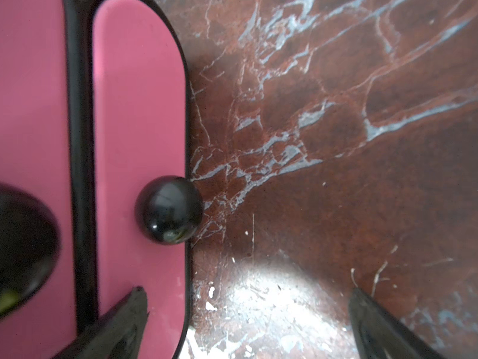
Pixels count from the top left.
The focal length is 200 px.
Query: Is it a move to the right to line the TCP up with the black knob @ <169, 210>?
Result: Nope
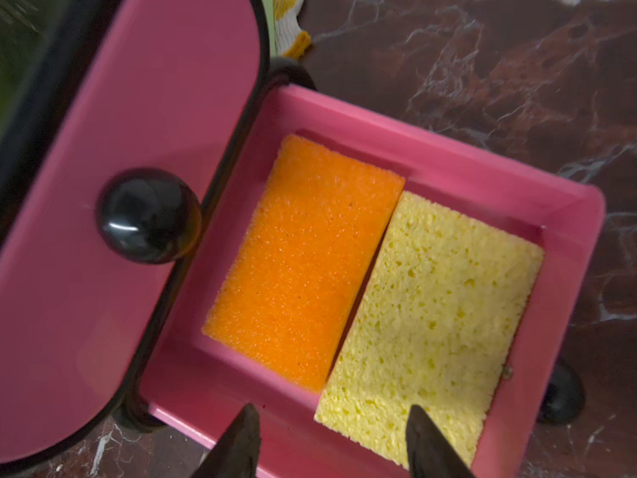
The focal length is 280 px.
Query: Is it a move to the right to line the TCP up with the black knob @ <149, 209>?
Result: Nope
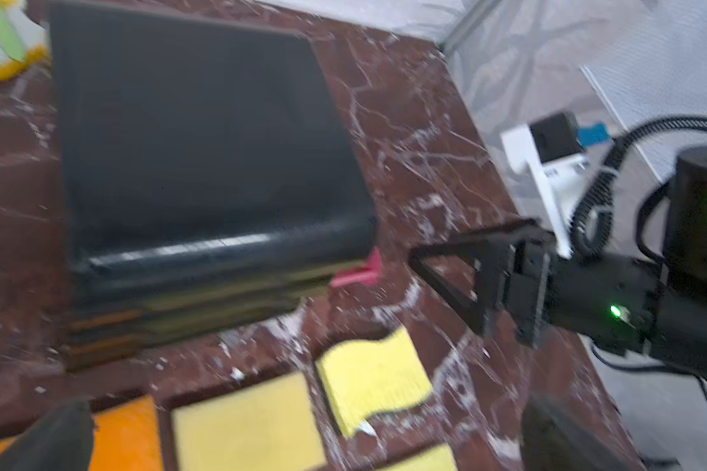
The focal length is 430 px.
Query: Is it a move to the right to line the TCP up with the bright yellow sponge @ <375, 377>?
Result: Yep
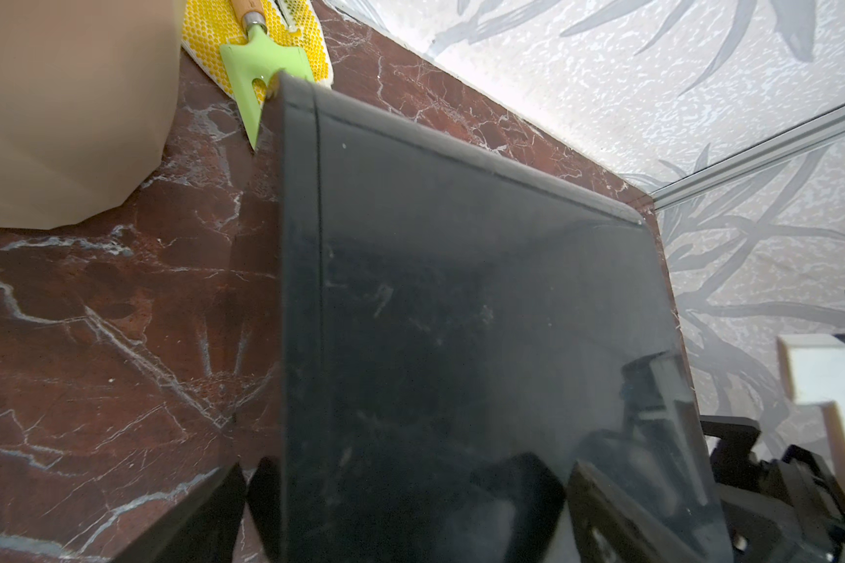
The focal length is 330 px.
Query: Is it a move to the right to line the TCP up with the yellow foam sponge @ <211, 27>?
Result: Nope
